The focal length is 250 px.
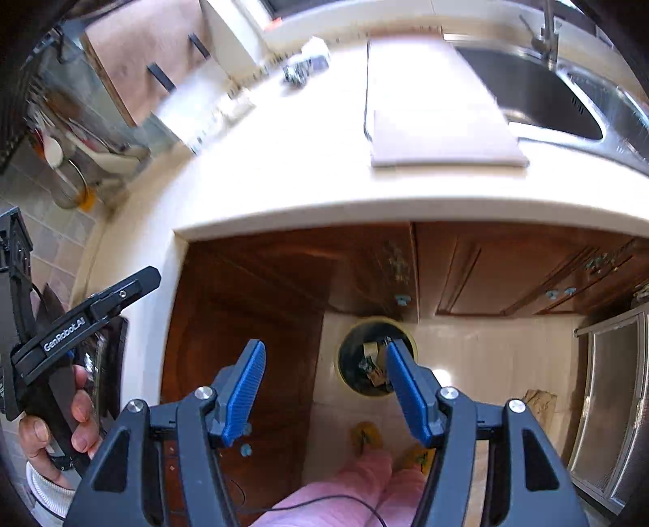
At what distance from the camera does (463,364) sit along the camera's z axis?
0.76 metres

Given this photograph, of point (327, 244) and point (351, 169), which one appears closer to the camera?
point (351, 169)

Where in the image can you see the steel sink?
(548, 89)

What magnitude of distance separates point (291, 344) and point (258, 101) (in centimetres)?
66.8

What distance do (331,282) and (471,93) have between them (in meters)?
0.44

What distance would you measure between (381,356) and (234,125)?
808 millimetres

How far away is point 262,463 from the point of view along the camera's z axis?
1.804 feet

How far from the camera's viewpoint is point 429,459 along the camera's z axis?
0.64m

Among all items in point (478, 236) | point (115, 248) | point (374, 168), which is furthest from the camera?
point (115, 248)

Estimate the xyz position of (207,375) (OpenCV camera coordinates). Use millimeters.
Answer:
(-232, 192, 421)

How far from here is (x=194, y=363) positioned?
0.40m

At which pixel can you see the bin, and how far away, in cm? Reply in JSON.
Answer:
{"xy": [365, 361], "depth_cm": 84.3}

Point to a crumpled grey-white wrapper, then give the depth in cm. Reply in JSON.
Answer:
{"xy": [304, 67], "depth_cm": 34.1}

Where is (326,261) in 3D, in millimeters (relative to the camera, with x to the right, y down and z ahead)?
(2, -27, 404)

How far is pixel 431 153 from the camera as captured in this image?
20.0 cm

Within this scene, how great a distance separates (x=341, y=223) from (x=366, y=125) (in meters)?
0.13

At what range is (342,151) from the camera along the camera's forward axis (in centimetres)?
25.2

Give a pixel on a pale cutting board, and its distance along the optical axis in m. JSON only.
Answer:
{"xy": [438, 122], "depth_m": 0.211}

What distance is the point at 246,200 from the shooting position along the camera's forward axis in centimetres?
28.3

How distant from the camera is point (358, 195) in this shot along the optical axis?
22.4cm

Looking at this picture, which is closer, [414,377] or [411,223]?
[414,377]
